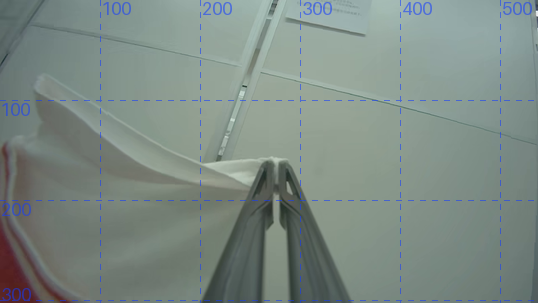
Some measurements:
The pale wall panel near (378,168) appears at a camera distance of 671 mm.
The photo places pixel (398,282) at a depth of 571 mm.
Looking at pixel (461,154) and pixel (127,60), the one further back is pixel (127,60).
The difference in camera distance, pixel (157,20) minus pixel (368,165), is 169 mm.
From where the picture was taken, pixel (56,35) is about 822 mm away.
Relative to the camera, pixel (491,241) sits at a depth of 595 mm.
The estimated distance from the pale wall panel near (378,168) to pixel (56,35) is 1364 mm.
